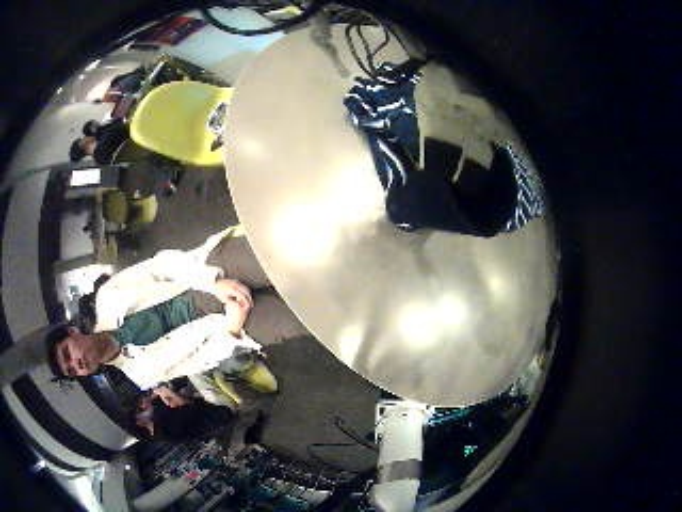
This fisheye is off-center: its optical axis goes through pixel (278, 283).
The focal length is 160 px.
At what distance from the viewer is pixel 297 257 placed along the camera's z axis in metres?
0.21

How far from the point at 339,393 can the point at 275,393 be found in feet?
2.23

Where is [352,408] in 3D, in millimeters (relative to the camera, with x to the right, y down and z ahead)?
(660, 1093, 1090)

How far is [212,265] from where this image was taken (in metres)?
0.55

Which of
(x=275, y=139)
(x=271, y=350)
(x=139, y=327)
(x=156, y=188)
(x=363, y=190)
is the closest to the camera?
(x=363, y=190)

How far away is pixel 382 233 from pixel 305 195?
0.331ft

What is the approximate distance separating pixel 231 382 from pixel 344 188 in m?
1.59

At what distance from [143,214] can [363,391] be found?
130.10 inches

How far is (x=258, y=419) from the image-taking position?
1.10m

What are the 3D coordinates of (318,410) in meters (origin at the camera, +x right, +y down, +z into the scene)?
(0.400, 1.234, 1.270)

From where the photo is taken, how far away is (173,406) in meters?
0.93

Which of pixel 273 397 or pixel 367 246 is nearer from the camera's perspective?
pixel 367 246

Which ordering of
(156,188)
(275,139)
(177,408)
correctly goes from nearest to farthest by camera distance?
(275,139), (177,408), (156,188)

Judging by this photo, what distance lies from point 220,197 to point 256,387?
178.5 centimetres

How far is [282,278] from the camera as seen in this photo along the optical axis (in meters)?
0.22

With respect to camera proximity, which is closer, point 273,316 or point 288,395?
point 273,316

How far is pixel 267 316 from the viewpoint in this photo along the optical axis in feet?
1.73

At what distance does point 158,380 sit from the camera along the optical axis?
49.1 centimetres

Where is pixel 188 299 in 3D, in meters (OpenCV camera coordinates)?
(-0.348, 0.062, 0.576)

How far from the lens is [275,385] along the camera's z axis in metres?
1.39

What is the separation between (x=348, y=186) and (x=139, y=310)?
2.258ft

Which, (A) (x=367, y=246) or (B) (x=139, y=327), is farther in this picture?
(B) (x=139, y=327)

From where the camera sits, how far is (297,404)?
137.6 centimetres
